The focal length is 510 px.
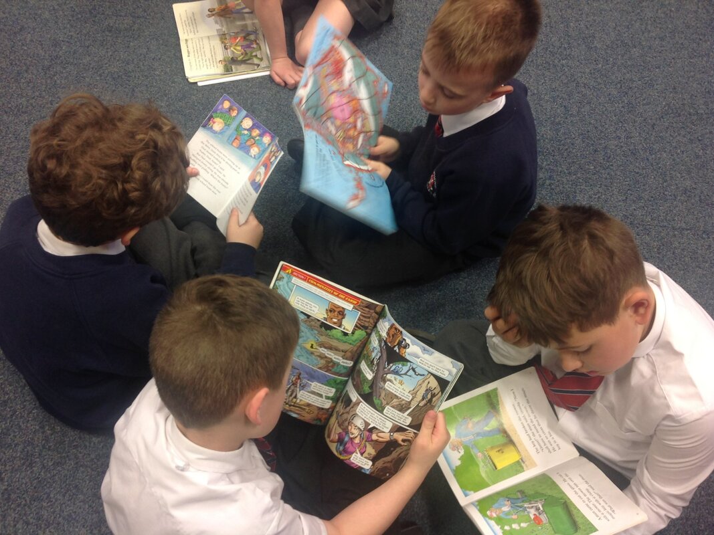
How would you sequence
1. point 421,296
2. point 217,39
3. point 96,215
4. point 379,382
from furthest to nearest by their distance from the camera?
point 217,39, point 421,296, point 379,382, point 96,215

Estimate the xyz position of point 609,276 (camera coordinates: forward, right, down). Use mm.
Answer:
(654, 324, 12)

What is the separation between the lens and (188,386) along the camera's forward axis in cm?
58

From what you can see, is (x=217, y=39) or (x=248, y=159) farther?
(x=217, y=39)

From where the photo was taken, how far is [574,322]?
68 cm

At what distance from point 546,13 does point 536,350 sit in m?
1.10

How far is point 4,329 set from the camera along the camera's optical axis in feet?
2.49

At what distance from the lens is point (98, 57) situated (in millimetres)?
1353

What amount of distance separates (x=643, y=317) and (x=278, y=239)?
782mm

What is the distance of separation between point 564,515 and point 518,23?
0.76m

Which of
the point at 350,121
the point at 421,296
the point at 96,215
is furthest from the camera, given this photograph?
the point at 421,296

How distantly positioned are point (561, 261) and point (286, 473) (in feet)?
1.91

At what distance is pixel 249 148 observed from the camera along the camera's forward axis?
1067mm

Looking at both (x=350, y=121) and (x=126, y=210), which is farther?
(x=350, y=121)

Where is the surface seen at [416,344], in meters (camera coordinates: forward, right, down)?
(0.80, 0.09, 0.12)

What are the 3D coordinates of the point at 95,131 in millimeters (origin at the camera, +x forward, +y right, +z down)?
(704, -361, -188)

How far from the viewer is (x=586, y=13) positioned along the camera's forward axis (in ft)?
5.00

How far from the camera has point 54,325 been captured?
0.72m

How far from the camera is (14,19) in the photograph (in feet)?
4.55

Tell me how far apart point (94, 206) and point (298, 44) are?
87 centimetres

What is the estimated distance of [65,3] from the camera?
1.41 metres

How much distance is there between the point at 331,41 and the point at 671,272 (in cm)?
96

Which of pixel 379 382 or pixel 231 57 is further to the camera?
pixel 231 57
